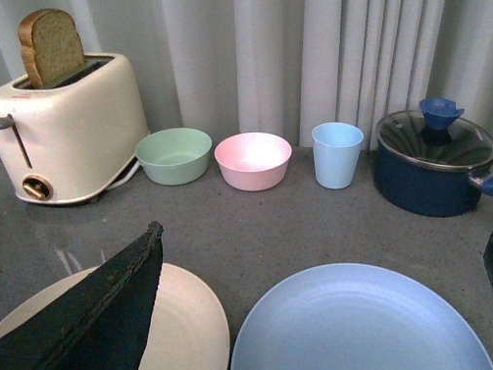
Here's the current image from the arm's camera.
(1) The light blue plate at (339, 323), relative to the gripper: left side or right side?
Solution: Right
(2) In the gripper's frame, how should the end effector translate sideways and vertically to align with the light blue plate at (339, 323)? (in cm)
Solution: 4.2 centimeters right, 26.8 centimeters down
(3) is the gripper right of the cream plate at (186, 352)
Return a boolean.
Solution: True
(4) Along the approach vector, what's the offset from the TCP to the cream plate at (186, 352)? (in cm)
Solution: 14.1 centimeters
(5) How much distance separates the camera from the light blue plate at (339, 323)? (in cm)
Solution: 38.5 centimeters
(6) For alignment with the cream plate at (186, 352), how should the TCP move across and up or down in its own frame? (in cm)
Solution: 10.2 centimeters left, 26.6 centimeters down
